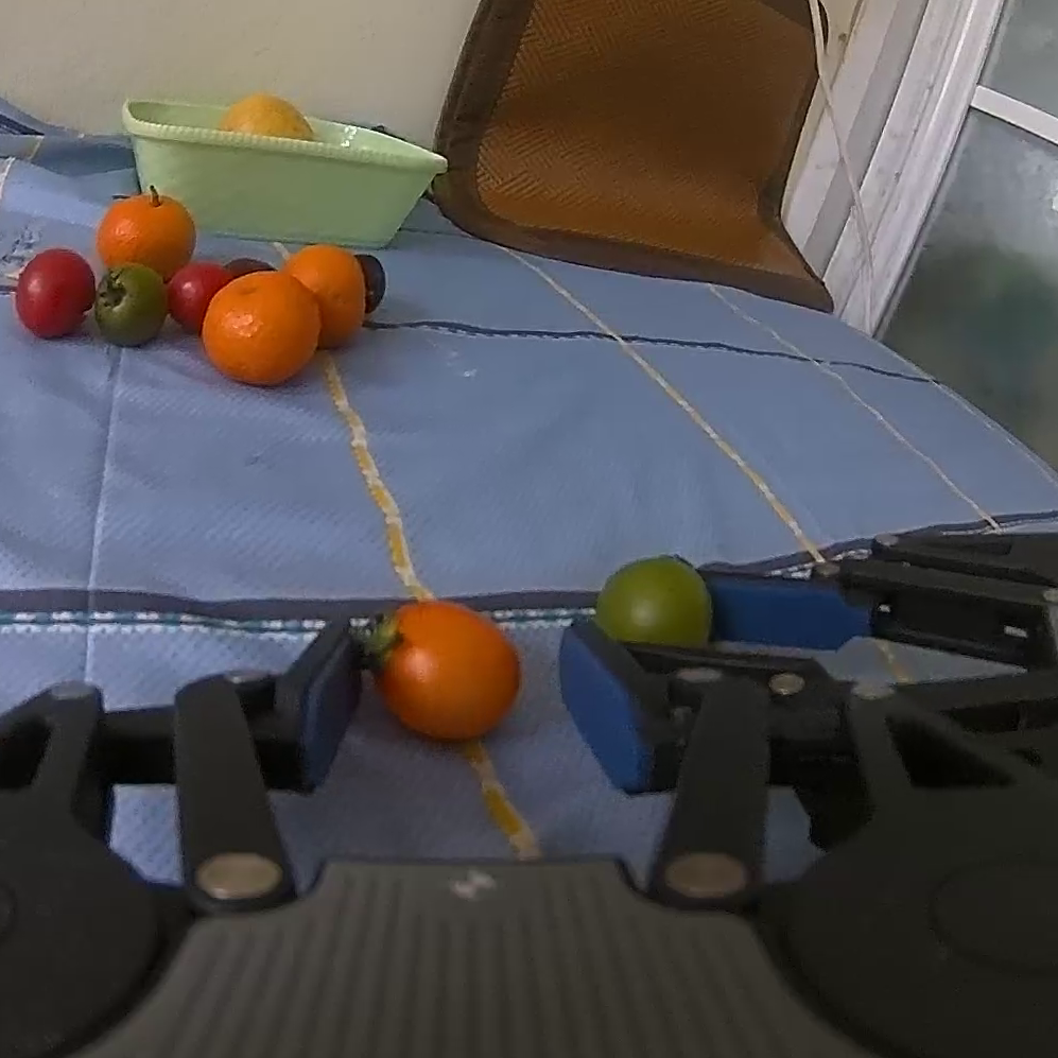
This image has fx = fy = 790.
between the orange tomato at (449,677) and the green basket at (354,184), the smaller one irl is the orange tomato.
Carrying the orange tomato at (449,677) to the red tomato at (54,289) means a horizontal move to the left in the frame.
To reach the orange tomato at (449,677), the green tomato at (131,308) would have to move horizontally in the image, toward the right.
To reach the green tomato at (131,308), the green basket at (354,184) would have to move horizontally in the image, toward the left.
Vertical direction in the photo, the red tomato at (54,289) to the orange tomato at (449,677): down.
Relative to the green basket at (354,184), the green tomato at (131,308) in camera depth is closer.
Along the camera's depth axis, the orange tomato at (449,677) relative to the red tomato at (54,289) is closer.
